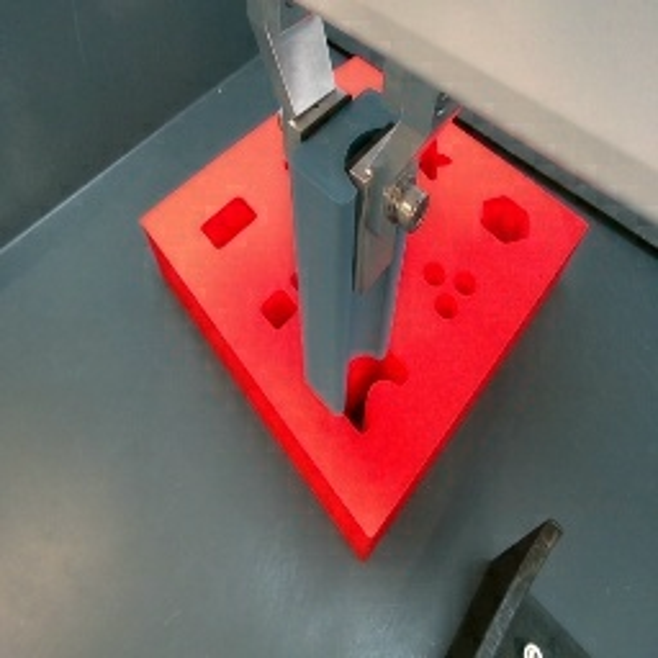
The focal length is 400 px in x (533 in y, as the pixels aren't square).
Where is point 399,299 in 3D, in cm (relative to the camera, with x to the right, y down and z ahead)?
(5.0, -1.4, 25.6)

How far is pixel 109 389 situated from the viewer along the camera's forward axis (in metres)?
0.287

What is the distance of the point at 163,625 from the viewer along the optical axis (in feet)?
0.735

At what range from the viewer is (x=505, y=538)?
24.1 centimetres

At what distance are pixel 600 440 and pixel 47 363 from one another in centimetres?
39.4

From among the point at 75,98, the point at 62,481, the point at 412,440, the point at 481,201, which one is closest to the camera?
the point at 412,440

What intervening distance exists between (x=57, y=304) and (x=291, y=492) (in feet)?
0.733

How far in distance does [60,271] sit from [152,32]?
0.187 meters

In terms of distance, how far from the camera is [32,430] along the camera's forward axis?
0.274m

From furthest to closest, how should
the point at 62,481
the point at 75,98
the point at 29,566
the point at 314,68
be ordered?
the point at 75,98 > the point at 62,481 > the point at 29,566 > the point at 314,68

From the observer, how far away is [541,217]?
0.283m

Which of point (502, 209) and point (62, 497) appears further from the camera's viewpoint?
point (502, 209)

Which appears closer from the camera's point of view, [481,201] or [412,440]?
[412,440]

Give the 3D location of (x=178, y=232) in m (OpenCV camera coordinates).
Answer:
(-0.100, -0.051, 0.281)

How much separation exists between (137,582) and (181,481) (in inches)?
1.90

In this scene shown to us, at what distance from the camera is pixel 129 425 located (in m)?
0.275

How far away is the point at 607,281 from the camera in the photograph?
1.052 ft

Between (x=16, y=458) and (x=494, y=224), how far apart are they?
1.185ft

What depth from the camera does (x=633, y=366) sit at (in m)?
0.289

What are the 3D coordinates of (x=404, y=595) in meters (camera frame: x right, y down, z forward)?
(0.048, 0.115, 0.229)

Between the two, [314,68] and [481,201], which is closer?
[314,68]

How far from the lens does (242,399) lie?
0.925 feet

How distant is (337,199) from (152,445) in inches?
8.41
